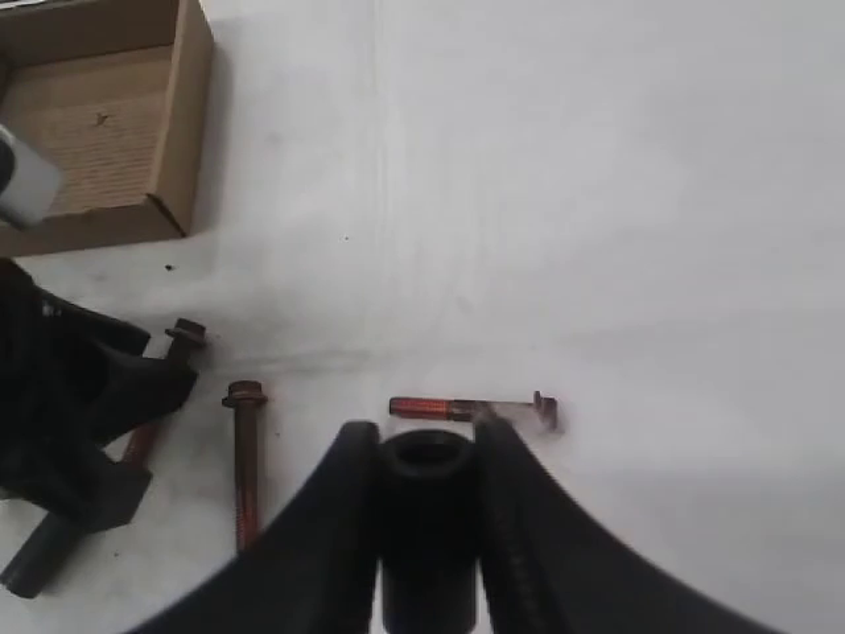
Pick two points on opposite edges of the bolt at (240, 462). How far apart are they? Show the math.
Actual size ~ 6.4 cm
Edges: (236, 524), (246, 381)
Size in the image = sqrt((246 - 236)**2 + (524 - 381)**2) = 143 px
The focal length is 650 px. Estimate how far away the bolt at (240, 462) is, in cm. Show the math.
Distance = focal length * actual size / size in the image = 650 * 6.4 / 143 = 29.1 cm
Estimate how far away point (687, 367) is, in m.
0.299
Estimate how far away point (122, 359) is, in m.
0.255
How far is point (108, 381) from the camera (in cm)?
24.4
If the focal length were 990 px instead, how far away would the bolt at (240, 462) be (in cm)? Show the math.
Distance = focal length * actual size / size in the image = 990 * 6.4 / 143 = 44.3 cm
